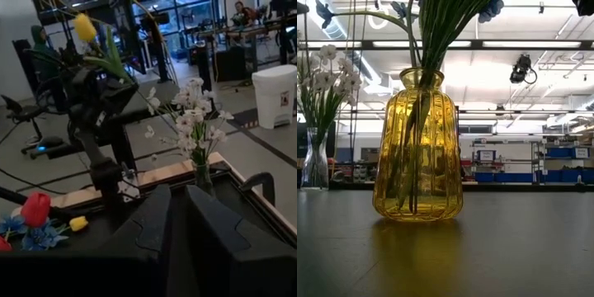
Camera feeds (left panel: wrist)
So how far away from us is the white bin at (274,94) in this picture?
2772 millimetres.
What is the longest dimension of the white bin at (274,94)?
628 millimetres.
